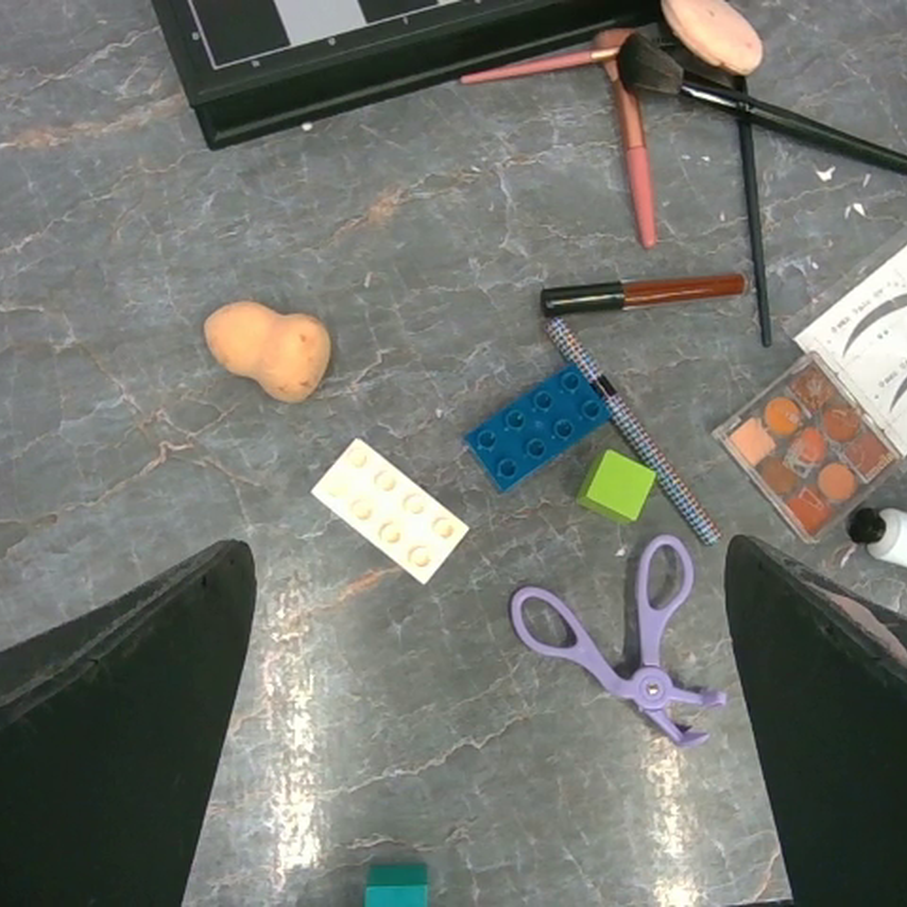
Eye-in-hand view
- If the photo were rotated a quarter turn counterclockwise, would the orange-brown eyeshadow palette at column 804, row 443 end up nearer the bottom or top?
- Top
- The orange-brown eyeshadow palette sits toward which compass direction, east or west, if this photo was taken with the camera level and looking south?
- West
